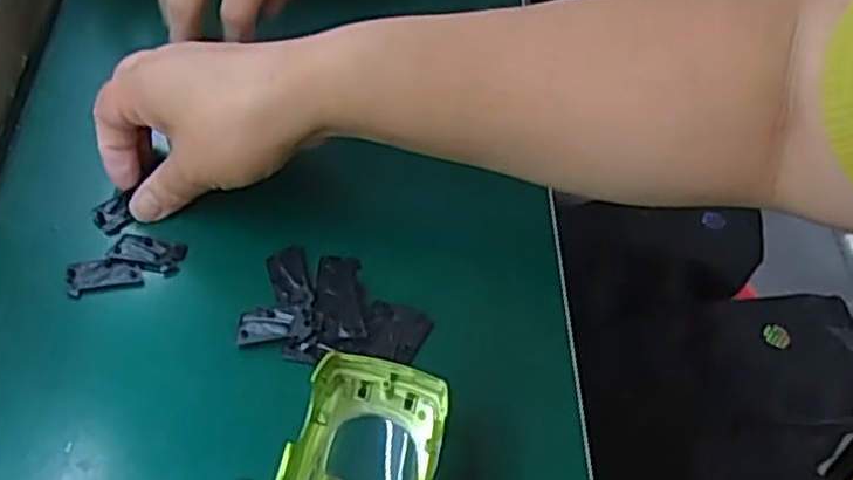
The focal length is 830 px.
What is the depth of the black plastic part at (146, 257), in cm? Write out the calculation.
Edges: (112, 246), (182, 261)
True size ~ 3.5 cm
Apparent size = sqrt((182 - 112)**2 + (261 - 246)**2) = 72 px
Depth = focal length * true size / apparent size = 830 * 3.5 / 72 = 40.3 cm
